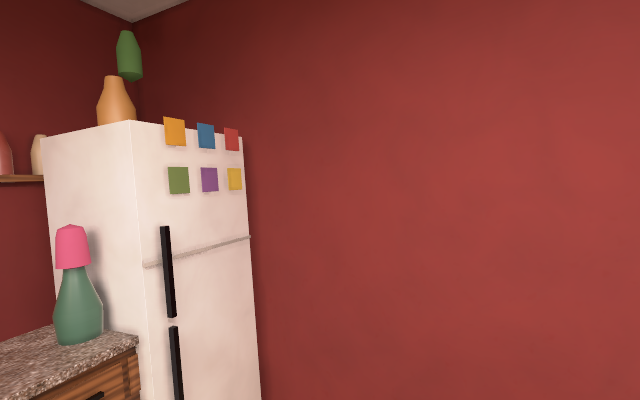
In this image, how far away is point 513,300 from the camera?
167.0 centimetres

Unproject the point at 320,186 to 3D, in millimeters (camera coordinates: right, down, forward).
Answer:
(3, -84, 2083)

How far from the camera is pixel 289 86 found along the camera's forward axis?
6.979 ft

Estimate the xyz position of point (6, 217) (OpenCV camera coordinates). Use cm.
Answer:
(-182.4, 10.2, 194.2)

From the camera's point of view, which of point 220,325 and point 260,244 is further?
point 260,244

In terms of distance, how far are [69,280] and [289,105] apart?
4.915 ft

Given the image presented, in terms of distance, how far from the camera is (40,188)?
2.10m

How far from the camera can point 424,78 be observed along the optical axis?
1.78 metres

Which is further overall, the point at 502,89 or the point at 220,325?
the point at 220,325

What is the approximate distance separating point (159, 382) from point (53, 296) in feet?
3.65

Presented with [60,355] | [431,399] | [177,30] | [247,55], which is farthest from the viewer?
[177,30]

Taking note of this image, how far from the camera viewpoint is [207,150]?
1.94 m

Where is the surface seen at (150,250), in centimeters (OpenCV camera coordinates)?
(-80.4, 23.9, 158.2)

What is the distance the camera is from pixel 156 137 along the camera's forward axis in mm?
1634

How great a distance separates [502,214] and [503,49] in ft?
2.63

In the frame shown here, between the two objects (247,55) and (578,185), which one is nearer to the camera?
(578,185)

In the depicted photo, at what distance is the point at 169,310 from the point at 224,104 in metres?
1.42

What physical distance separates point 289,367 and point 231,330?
52.3 cm

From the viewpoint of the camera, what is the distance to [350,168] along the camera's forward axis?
1.99 m

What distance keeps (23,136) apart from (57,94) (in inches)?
14.25

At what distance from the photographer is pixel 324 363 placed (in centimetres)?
216.1

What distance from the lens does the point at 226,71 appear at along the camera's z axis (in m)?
2.33

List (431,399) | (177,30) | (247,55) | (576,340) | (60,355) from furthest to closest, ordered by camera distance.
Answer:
(177,30) > (247,55) > (431,399) > (576,340) > (60,355)
